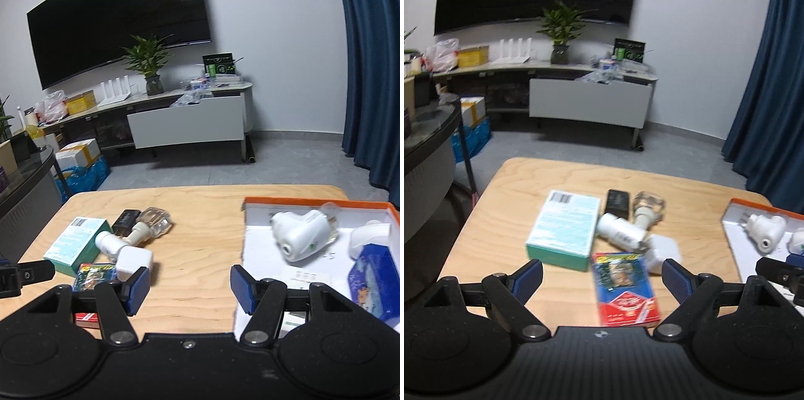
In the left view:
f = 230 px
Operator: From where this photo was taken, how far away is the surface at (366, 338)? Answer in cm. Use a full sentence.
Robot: The surface at (366, 338) is at a depth of 4.4 centimeters.
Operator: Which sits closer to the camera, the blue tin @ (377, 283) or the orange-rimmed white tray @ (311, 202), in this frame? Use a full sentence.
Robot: From the camera's viewpoint, the closer of the blue tin @ (377, 283) and the orange-rimmed white tray @ (311, 202) is the blue tin.
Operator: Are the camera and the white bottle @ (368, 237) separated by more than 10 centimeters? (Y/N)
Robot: Y
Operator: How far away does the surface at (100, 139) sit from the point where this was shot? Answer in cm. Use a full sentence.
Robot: Relative to the camera, the surface at (100, 139) sits at a depth of 144.9 centimeters.
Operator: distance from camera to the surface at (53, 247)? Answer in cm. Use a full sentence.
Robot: From the lens, the surface at (53, 247) is about 28.3 centimeters away.
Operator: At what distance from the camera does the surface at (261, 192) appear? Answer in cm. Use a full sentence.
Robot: The surface at (261, 192) sits 40.2 centimeters from the camera.
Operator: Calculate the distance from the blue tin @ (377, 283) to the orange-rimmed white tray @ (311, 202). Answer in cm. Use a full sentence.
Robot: distance from the blue tin @ (377, 283) to the orange-rimmed white tray @ (311, 202) is roughly 14.8 centimeters
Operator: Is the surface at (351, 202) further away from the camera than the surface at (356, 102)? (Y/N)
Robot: N
